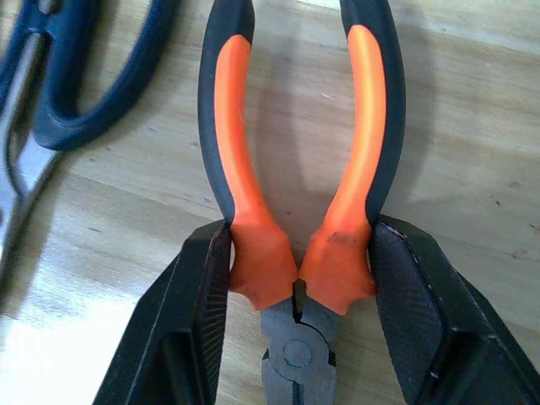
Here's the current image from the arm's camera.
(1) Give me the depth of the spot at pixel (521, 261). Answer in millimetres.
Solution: 103 millimetres
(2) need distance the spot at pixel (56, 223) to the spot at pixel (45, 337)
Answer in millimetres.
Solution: 42 millimetres
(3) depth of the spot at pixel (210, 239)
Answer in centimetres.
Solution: 7.9 centimetres
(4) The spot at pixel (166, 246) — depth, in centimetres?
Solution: 11.8 centimetres
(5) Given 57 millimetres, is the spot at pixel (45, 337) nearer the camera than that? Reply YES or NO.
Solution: NO
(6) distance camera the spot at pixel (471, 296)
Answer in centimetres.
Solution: 6.3 centimetres
